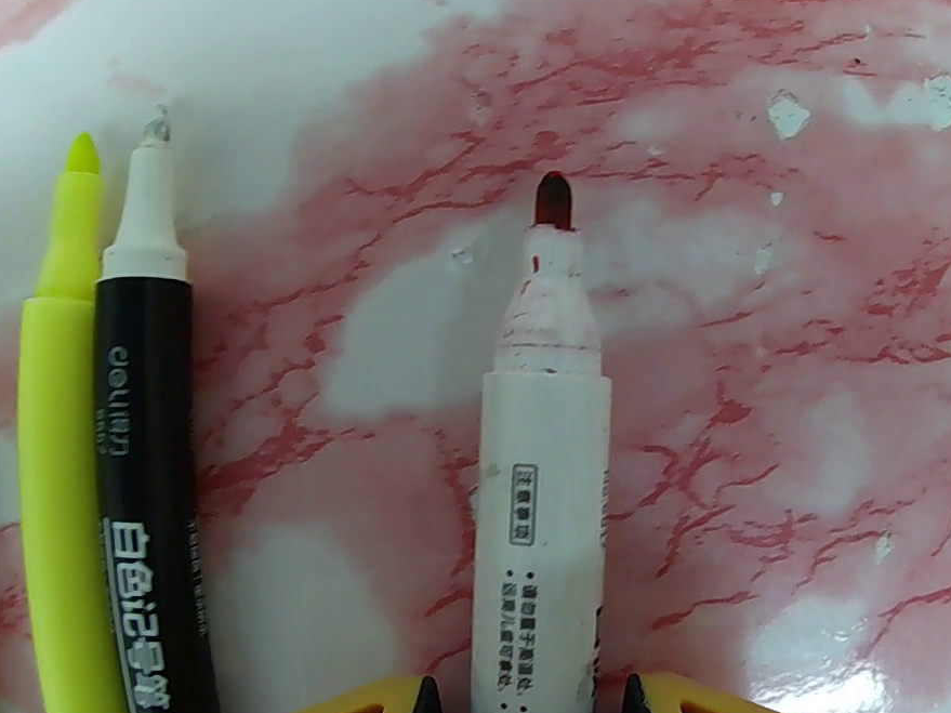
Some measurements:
Q: Which direction, right or left, would the yellow pen at (60, 526) need to go to end up on the other side of the white pen at (545, 395) as seen by the camera?
[1] left
[2] right
A: 2
Q: If the box drawn around the white pen at (545, 395) is expanded until it covers the yellow pen at (60, 526) too, which vertical edge of the box stays where it was, the left or right one?
[1] left
[2] right
A: 2
